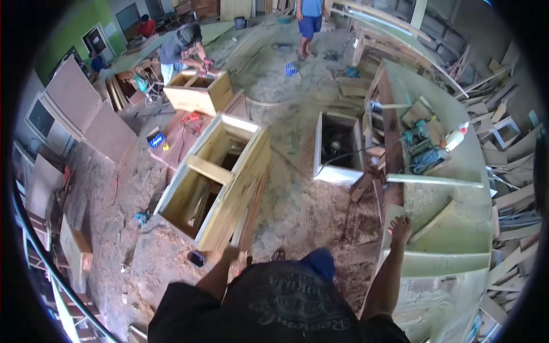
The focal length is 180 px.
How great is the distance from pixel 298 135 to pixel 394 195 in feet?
3.794

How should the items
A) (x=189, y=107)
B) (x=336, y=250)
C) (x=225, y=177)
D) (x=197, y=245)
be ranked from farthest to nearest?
(x=189, y=107) → (x=336, y=250) → (x=225, y=177) → (x=197, y=245)

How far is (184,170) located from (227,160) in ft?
1.973

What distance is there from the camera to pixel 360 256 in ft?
4.042

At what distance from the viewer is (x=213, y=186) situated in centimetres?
109.7

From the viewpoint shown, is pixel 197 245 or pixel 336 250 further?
pixel 336 250

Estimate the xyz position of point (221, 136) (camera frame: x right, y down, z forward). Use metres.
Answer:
(-0.389, -0.243, 1.089)

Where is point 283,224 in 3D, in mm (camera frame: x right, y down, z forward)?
(22, 415, 1381)

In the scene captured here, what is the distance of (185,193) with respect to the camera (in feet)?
3.024

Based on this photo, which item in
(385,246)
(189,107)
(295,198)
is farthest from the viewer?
(189,107)

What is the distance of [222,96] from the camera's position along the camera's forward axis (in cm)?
153.6

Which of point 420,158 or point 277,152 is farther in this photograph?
point 277,152

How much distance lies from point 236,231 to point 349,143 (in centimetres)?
146.3

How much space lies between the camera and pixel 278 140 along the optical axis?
1697 millimetres

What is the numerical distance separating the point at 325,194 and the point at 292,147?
1.800 feet

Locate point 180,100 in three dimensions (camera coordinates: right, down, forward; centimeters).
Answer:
(-110.8, -80.6, 158.6)

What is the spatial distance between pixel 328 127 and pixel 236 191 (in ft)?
3.627

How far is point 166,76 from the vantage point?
4.719ft

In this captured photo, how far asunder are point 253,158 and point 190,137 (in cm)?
108.7

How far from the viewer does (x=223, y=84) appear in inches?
58.71

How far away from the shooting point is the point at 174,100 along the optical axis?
159.3cm

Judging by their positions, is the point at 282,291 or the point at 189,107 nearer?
the point at 282,291

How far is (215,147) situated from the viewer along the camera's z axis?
3.468ft
